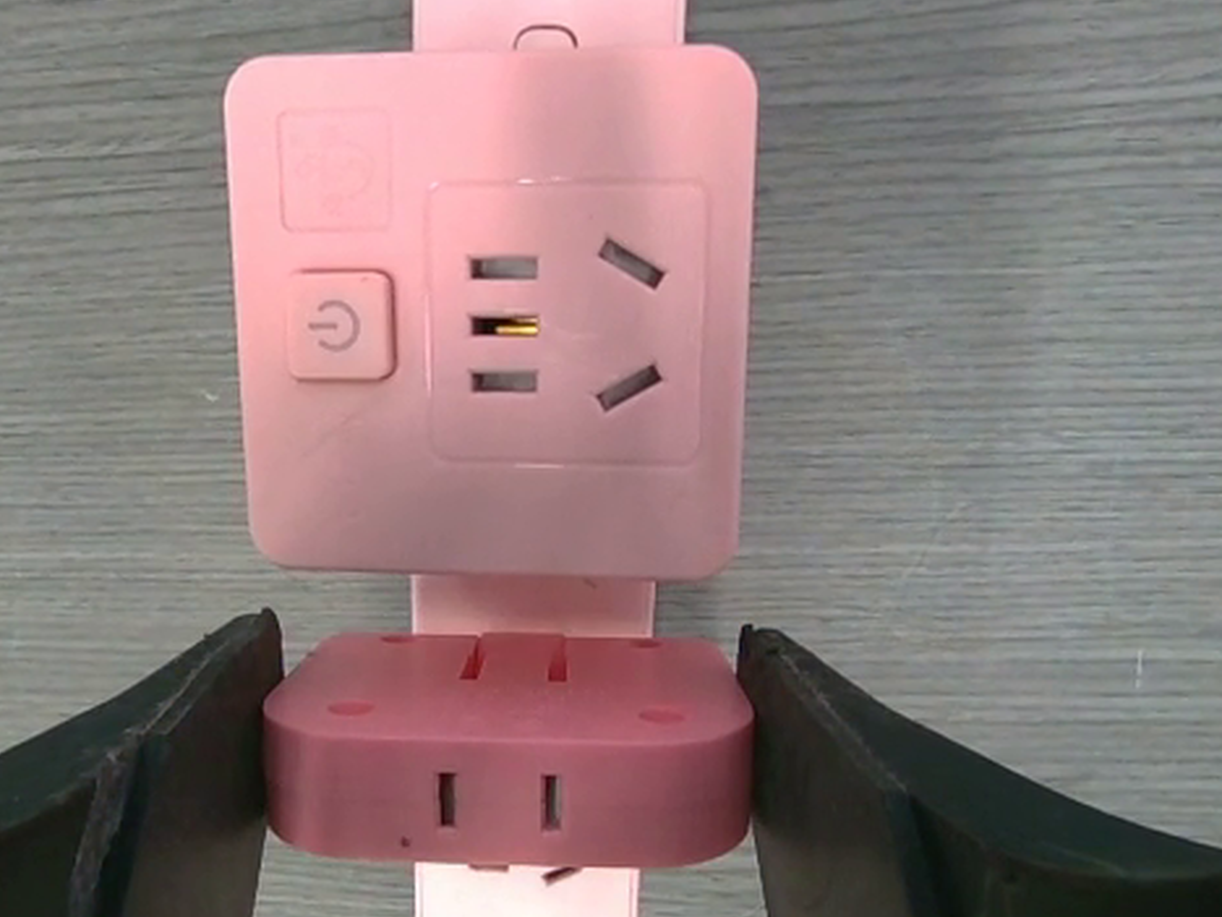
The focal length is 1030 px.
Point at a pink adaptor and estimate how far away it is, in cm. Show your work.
Position in the image: (492, 220)
Edges: (246, 440), (740, 440)
Size in pixels = 740 - 246 = 494 px
Actual size ≈ 5.9 cm
Depth = focal length × actual size / size in pixels = 1030 × 5.9 / 494 = 12.3 cm
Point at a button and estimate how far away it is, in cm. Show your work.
Position in the image: (340, 330)
Edges: (340, 273), (340, 380)
Size in pixels = 380 - 273 = 107 px
Actual size ≈ 1.2 cm
Depth = focal length × actual size / size in pixels = 1030 × 1.2 / 107 = 11.6 cm
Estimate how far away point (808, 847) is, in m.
0.110
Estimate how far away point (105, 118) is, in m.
0.200
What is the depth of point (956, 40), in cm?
17.9
